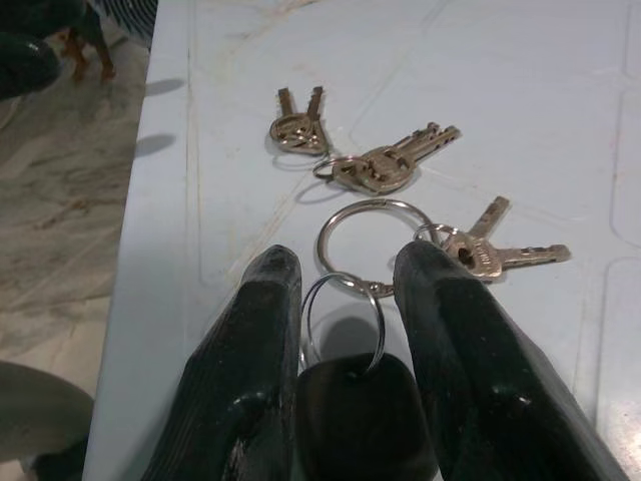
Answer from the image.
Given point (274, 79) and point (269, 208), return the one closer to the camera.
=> Point (269, 208).
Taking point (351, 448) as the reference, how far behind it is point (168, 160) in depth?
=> 109 millimetres.
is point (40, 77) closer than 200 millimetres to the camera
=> Yep.
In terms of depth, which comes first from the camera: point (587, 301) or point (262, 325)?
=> Point (262, 325).
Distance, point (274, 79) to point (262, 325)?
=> 208 millimetres.
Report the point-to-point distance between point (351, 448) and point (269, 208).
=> 102 millimetres.
